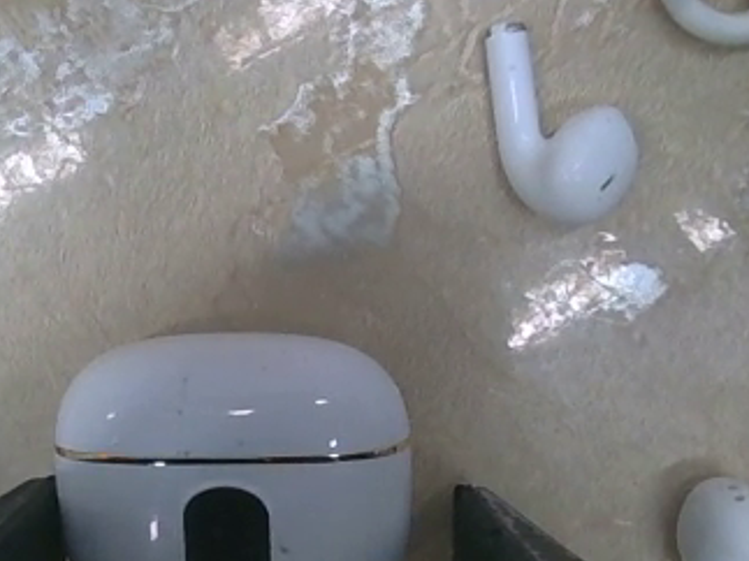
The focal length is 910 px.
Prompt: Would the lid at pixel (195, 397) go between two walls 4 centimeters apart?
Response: Yes

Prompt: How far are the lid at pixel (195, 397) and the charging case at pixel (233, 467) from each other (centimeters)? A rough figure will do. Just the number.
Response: 1

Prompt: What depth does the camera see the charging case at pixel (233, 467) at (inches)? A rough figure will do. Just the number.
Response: 5

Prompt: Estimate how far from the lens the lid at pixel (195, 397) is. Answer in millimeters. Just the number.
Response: 124

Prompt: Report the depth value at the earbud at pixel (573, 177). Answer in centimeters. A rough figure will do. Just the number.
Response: 13

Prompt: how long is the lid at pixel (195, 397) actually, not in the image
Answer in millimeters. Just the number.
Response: 48

